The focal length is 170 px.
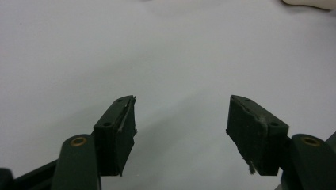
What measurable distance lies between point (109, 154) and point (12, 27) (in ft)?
0.553

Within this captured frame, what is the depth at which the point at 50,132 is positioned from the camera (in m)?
0.124

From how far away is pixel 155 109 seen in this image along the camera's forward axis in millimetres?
142

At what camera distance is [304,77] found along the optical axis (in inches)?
6.98

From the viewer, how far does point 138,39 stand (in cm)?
16.6

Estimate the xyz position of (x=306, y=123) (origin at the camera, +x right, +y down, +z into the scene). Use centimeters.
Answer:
(12.6, 2.6, 15.6)

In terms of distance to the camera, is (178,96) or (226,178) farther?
(178,96)

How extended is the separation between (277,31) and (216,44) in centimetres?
8.5

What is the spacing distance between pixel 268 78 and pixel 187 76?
0.082 m

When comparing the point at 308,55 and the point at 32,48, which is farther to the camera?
the point at 308,55

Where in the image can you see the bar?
(306, 4)

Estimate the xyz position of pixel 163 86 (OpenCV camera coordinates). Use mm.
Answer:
(-4, -8, 151)

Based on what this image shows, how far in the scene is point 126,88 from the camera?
14.5 centimetres

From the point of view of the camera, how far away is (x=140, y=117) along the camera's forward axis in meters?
0.137

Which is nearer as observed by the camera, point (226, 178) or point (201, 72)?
point (226, 178)

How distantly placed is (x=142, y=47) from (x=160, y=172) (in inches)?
4.33

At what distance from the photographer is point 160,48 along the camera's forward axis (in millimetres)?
165

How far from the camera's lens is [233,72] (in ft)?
0.546
